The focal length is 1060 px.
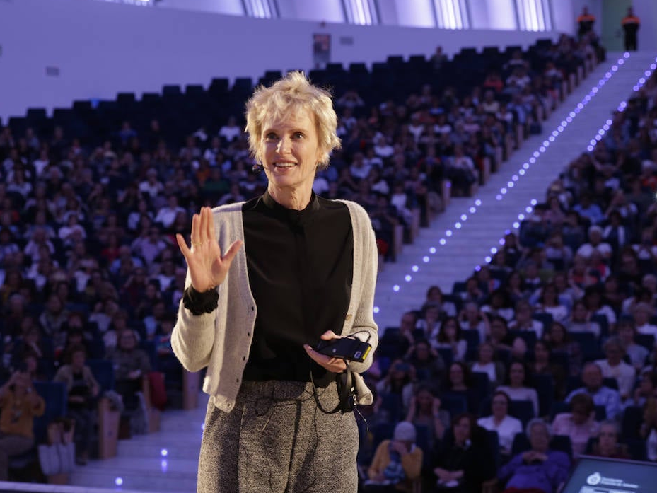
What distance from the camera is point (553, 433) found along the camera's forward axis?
18.5 ft

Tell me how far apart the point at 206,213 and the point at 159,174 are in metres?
9.46

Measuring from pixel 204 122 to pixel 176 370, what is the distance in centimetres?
621

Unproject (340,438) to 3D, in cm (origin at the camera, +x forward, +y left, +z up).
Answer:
(201, -2, -36)

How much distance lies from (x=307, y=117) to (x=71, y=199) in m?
8.52

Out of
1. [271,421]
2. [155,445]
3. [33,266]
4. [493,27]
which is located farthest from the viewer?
[493,27]

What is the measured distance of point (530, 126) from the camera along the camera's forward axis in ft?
40.9

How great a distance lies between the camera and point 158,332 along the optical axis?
7.75 metres

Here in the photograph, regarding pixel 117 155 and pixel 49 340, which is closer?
pixel 49 340

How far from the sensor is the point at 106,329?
305 inches

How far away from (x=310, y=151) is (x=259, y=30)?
1496 cm

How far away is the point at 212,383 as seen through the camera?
78.1 inches

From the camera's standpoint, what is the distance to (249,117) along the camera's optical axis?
2006mm

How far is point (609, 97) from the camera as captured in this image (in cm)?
1346

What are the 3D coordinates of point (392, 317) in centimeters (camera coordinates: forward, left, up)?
(870, -53, -58)

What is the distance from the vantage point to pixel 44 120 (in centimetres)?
1336

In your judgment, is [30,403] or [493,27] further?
[493,27]

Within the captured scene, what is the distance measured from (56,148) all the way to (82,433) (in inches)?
233

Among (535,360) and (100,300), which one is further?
(100,300)

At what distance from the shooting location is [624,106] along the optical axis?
1284 centimetres

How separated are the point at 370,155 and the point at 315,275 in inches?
348

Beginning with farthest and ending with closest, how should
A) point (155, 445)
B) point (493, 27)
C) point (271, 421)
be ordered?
point (493, 27) → point (155, 445) → point (271, 421)

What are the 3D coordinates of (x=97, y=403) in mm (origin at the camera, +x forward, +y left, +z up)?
(6680, 1455, -988)
